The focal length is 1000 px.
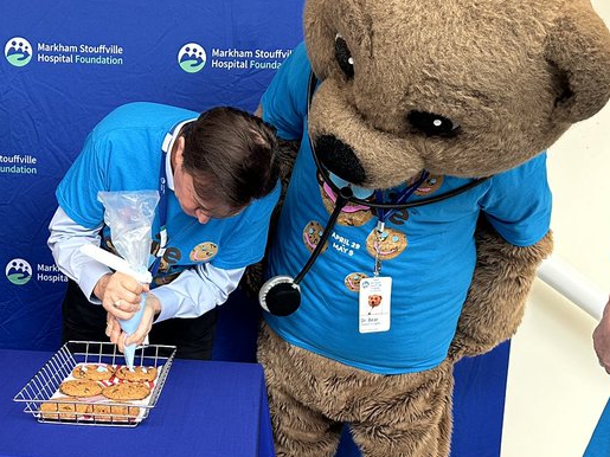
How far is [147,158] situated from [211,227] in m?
0.22

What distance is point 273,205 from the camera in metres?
2.32

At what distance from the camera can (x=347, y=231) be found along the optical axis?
232 centimetres

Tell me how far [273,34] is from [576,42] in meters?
1.28

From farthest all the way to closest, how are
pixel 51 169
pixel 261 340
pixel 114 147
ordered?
pixel 51 169 > pixel 261 340 > pixel 114 147

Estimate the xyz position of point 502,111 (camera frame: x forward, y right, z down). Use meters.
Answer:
(1.90, 0.35, -0.21)

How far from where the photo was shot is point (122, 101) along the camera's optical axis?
299cm

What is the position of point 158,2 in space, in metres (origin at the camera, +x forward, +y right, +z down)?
(2.95, -0.43, -0.65)

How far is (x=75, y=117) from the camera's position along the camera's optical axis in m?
3.00

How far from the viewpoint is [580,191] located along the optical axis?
3.51m

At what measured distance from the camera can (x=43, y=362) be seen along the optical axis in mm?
2109

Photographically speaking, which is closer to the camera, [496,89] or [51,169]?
[496,89]

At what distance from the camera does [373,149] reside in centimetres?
196

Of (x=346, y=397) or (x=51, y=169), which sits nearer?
(x=346, y=397)

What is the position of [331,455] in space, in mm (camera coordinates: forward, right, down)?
(2651, 70, 606)

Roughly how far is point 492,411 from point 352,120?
1.45 metres

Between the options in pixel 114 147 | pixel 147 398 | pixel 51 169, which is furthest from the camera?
pixel 51 169

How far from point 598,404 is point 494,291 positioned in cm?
123

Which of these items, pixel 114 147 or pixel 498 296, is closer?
pixel 114 147

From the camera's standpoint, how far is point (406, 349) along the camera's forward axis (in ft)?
7.95

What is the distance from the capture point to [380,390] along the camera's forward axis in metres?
2.47

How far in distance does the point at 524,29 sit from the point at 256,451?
87 centimetres

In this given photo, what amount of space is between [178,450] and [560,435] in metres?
2.31
